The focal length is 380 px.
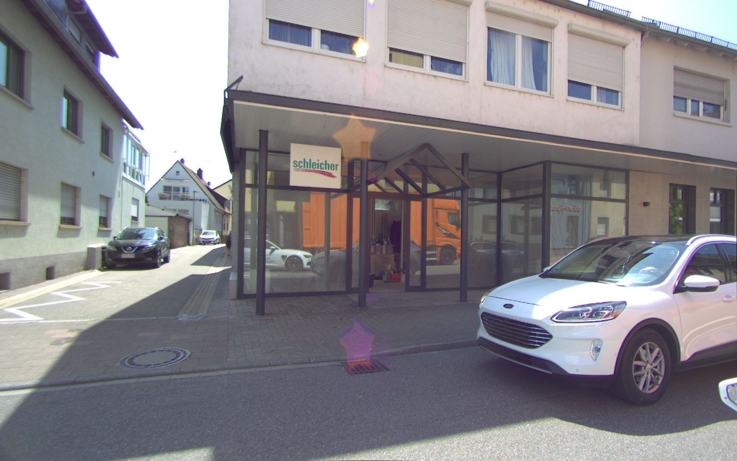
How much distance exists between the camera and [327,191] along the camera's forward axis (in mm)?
9144

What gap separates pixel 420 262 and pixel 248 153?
5.12 m

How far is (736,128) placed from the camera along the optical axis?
39.0 feet

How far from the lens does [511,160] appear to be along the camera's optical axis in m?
9.60

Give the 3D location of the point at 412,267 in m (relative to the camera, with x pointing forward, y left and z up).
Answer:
(9.96, -1.09, -0.86)

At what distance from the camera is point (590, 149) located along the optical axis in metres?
8.30

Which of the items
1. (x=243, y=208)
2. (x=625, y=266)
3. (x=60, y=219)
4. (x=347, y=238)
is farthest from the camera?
(x=60, y=219)

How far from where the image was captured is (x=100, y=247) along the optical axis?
48.3 feet

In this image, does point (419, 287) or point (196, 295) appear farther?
point (419, 287)

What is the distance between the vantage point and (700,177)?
37.1 feet

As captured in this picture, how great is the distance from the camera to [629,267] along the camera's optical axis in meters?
5.59

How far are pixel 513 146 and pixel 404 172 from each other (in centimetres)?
276

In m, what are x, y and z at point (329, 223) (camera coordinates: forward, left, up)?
(9.16, 1.02, 0.24)

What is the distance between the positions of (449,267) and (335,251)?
3192 mm

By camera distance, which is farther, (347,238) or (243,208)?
(347,238)

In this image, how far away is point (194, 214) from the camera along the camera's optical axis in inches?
1652

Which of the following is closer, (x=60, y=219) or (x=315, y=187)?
(x=315, y=187)

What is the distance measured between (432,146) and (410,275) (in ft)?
11.4

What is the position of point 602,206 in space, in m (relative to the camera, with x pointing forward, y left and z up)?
(10.03, -6.14, 0.67)

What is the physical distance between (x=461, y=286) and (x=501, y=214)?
332cm

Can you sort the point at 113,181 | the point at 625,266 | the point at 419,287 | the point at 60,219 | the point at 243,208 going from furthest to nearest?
the point at 113,181 > the point at 60,219 > the point at 419,287 > the point at 243,208 > the point at 625,266

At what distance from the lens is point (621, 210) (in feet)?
33.6

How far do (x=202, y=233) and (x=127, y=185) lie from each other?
21.1 metres
